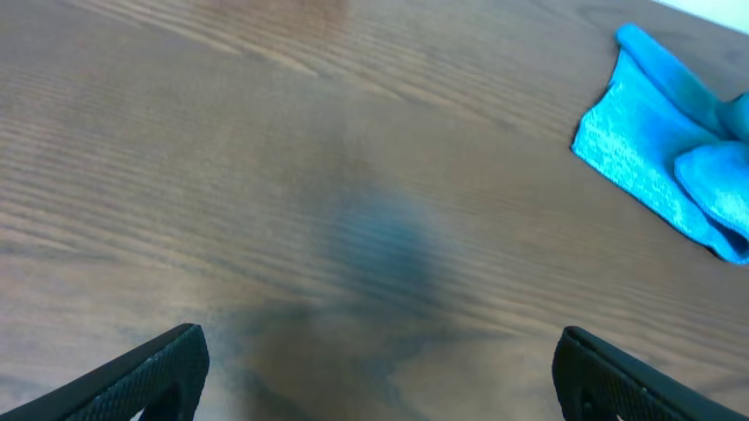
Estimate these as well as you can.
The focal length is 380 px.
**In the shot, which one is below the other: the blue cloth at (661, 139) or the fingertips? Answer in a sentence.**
The fingertips appear below the blue cloth at (661, 139) in the shot.

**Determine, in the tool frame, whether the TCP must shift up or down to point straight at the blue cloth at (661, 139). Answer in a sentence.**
In the tool frame, pointing straight at the blue cloth at (661, 139) requires the gripper to move down.

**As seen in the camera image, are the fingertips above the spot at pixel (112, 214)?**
No.

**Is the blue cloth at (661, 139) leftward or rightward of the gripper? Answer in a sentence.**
For alignment with the blue cloth, the direction of travel is right.

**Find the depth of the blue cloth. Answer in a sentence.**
The blue cloth appears at a camera distance of 38.4 cm.

